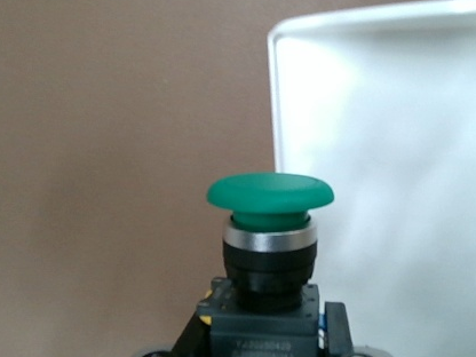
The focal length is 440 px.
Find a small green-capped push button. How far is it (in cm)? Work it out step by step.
Location: (268, 203)
Endpoints: (211, 202), (330, 202)
Span in the image = 330 − 211 = 119 px
Real span ≈ 3.7 cm
Distance = focal length × real span / span in the image = 440 × 3.7 / 119 = 13.7 cm
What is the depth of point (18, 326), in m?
0.364
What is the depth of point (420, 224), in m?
0.233
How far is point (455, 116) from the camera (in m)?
0.215
